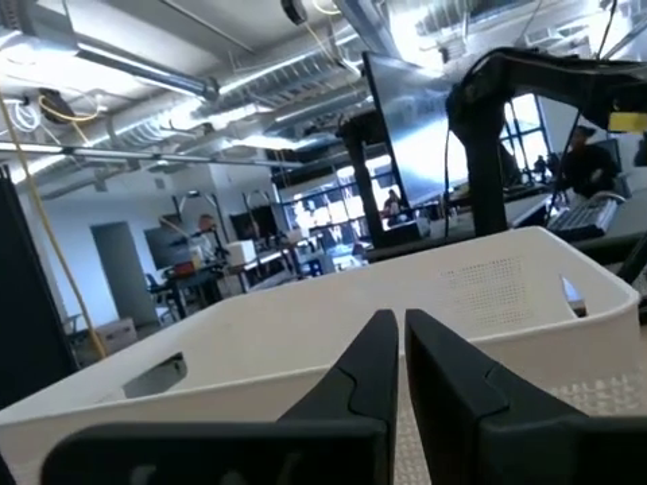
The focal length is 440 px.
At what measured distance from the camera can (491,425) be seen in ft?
0.179

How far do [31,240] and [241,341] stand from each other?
2.051 m

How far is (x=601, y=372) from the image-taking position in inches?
6.37

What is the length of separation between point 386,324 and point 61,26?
3659 millimetres

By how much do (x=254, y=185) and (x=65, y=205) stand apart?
7.238 feet

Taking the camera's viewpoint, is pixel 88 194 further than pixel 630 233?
Yes

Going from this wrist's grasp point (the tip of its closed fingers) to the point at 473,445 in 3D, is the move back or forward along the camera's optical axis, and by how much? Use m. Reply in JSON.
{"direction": "back", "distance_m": 0.049}

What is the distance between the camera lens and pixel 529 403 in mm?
59

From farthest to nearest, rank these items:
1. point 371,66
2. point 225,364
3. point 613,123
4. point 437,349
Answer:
point 371,66 > point 225,364 > point 613,123 > point 437,349

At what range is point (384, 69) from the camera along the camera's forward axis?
1.303 meters

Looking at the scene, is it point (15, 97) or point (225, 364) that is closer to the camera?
point (225, 364)

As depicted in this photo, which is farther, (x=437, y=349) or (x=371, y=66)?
(x=371, y=66)

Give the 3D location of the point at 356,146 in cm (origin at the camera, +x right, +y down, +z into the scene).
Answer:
(10.8, -30.7, 139.3)

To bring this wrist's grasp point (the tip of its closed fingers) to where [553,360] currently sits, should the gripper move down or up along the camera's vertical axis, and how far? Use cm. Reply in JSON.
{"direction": "down", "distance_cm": 2.7}

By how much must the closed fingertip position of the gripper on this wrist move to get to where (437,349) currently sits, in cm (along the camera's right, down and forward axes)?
(0.3, 0.0, -2.8)

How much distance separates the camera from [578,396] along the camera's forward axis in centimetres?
16.6

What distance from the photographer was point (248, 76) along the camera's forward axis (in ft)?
15.437

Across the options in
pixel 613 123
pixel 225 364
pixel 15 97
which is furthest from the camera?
pixel 15 97

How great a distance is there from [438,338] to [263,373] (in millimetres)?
461

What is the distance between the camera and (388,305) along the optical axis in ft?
1.539

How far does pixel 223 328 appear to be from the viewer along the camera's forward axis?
505 millimetres

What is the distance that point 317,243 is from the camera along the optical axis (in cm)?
526.3

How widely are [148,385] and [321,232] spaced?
495.2 centimetres

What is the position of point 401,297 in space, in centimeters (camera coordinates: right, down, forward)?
(8.4, 5.9, 46.4)

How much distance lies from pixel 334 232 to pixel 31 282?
3.606 metres

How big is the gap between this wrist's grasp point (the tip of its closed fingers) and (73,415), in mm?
219

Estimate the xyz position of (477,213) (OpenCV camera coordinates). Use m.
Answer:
(0.237, -0.044, 0.653)
